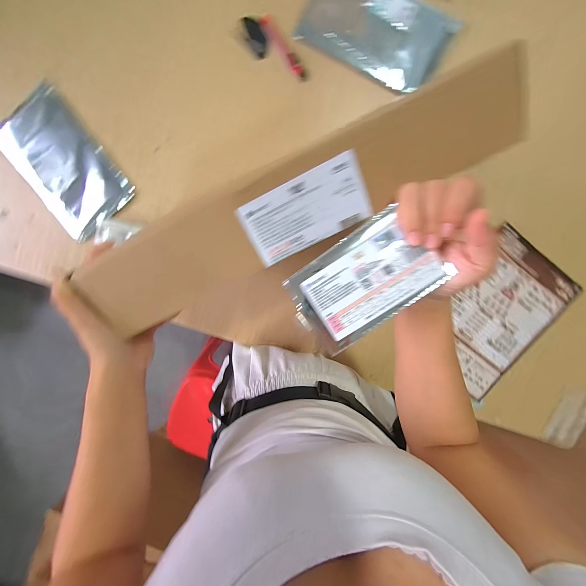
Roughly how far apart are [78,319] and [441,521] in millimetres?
309

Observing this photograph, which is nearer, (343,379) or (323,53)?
(343,379)

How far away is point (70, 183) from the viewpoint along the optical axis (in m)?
0.525

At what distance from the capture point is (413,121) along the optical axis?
8.03 inches

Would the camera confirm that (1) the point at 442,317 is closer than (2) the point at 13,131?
Yes

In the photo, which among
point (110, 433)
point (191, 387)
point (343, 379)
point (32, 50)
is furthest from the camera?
point (191, 387)

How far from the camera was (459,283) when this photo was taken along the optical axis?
0.681 ft

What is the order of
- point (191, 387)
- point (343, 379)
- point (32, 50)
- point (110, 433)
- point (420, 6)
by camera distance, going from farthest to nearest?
point (191, 387) → point (32, 50) → point (420, 6) → point (343, 379) → point (110, 433)

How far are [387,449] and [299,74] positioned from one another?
595 millimetres

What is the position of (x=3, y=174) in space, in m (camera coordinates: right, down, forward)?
(-0.583, -0.240, 0.538)

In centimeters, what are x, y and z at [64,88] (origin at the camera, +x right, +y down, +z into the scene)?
(-43.1, -38.5, 50.4)

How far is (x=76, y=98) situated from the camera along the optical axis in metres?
0.505

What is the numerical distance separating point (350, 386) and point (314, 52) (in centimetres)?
57.8

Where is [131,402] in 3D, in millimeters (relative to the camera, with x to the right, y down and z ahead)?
(-157, 107, 260)

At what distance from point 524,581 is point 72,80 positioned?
857 millimetres

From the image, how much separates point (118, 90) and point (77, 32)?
12.0 centimetres

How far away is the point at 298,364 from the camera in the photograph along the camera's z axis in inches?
16.57

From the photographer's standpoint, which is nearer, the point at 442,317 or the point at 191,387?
the point at 442,317

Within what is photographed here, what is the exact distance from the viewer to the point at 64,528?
243 mm

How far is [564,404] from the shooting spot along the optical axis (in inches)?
21.71

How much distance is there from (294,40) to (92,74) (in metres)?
0.381

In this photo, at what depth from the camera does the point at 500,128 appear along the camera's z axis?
8.38 inches

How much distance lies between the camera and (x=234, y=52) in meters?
0.491
